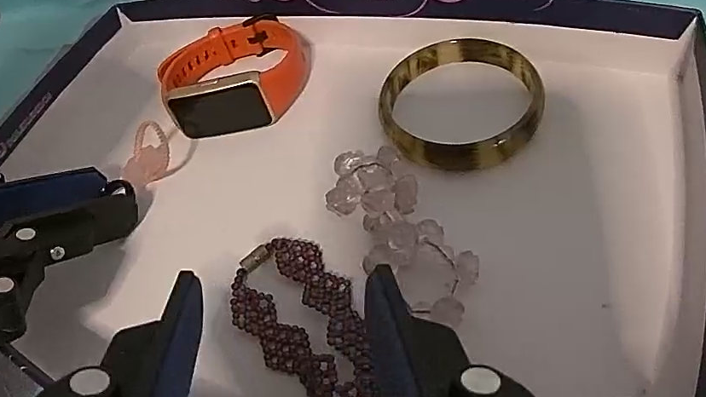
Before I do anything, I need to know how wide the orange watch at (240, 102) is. About 6.4 cm.
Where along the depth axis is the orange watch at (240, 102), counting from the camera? About 20.7 cm.
